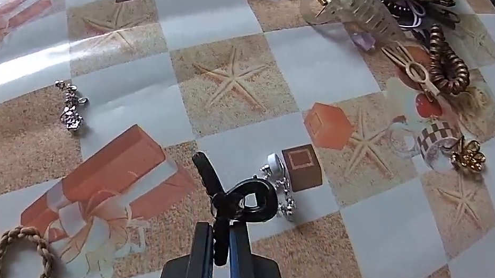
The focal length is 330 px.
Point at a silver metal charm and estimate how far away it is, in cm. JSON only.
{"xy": [275, 171], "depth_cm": 17.6}
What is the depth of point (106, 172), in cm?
17.5
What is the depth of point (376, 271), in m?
0.167
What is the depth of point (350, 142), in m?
0.192
